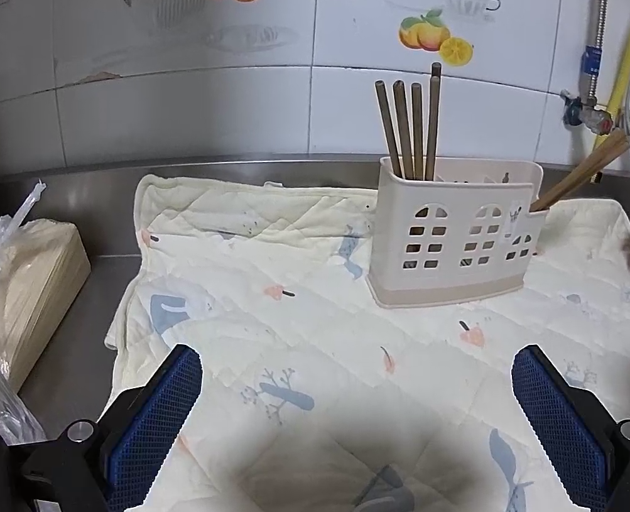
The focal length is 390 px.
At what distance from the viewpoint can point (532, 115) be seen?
45.6 centimetres

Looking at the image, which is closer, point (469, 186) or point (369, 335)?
point (469, 186)

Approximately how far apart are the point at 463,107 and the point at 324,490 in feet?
1.486

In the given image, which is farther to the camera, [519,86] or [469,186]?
[519,86]

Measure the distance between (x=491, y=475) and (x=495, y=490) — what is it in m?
0.013

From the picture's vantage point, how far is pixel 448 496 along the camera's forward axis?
0.219 m

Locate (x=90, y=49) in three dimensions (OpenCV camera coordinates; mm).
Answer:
(-279, -241, 359)

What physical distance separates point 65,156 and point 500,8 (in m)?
0.598

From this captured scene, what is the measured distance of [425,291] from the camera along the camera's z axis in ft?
1.281

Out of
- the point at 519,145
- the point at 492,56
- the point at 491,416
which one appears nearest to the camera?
the point at 491,416

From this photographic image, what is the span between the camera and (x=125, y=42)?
364 millimetres

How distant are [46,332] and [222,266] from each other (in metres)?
0.219

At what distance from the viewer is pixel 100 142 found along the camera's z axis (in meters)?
0.426

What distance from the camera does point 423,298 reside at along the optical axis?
1.299ft

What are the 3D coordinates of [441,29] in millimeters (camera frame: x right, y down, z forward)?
(146, -272, 390)

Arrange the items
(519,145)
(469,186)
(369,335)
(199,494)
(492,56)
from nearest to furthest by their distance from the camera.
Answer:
(199,494)
(469,186)
(369,335)
(492,56)
(519,145)

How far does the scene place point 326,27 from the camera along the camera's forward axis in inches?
15.08

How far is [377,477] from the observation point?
23.8 cm

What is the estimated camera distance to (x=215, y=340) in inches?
13.64

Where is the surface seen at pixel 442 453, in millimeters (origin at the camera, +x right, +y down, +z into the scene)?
(91, 149, 251)

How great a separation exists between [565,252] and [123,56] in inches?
25.64

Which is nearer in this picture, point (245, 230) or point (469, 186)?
point (469, 186)

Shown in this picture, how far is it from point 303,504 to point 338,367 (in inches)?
5.16
